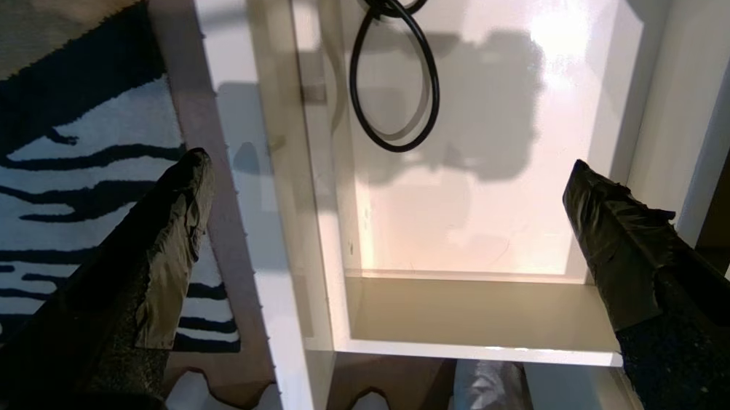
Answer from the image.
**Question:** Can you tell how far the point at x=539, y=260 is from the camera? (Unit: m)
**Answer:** 0.348 metres

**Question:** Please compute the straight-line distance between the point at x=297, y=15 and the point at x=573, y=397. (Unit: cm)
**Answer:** 32.3 centimetres

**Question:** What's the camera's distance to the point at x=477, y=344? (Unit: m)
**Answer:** 0.308 metres

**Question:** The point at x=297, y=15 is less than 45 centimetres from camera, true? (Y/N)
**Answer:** Y

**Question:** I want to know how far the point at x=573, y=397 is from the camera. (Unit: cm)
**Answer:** 34.8 centimetres

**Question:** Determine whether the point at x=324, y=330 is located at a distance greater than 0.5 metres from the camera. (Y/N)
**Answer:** N

